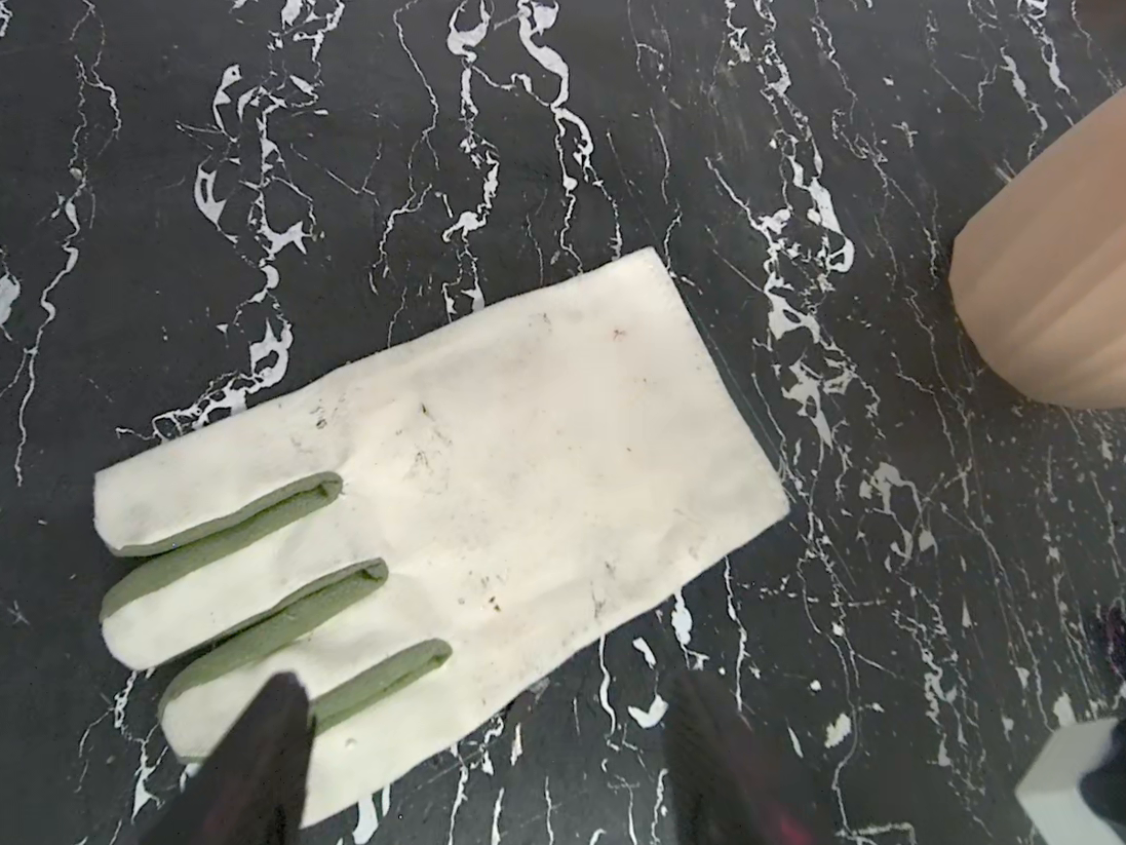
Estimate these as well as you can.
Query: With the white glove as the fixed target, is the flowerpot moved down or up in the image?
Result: down
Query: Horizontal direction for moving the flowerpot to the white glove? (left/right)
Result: left
